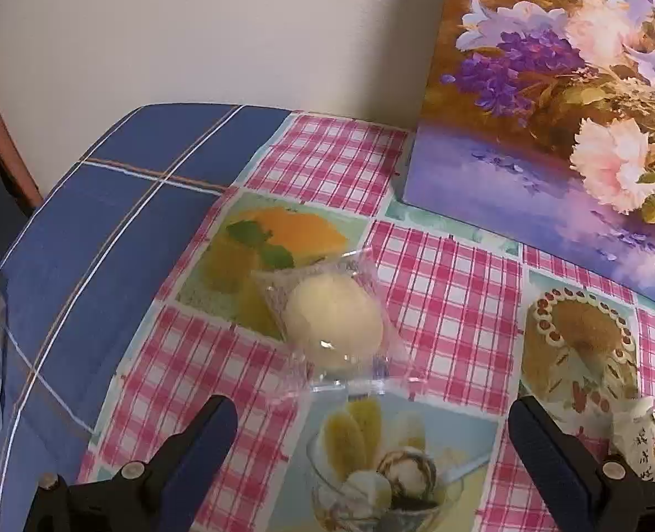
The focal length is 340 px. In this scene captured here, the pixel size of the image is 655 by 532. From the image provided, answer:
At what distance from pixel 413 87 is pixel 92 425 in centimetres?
41.2

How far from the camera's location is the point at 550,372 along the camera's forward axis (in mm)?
188

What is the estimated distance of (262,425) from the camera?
0.185 meters

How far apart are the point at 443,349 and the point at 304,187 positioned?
0.593 ft

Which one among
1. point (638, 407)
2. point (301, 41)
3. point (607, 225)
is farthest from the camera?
point (301, 41)

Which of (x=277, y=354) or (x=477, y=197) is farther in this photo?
(x=477, y=197)

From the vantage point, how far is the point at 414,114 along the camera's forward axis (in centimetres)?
33.0

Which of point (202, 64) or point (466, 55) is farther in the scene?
point (202, 64)

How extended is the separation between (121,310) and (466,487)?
0.906 feet

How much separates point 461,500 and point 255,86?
0.454 metres

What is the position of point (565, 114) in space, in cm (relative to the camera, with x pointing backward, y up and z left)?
(-17.6, 11.1, -15.8)

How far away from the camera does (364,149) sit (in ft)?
1.065

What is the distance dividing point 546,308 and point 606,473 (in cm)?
19.2

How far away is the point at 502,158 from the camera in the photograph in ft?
0.716

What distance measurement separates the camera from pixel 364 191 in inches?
11.49

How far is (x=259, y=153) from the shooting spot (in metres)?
0.331

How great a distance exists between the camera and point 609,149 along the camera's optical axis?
17.2 cm

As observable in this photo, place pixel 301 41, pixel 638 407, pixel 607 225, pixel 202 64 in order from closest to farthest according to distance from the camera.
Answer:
pixel 638 407, pixel 607 225, pixel 301 41, pixel 202 64

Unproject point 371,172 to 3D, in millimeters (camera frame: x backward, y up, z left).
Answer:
(-306, 88, -39)

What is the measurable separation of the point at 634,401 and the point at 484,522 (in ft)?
0.483

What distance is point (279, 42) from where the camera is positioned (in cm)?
32.2

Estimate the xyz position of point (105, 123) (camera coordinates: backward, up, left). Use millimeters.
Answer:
(-503, 278, 426)
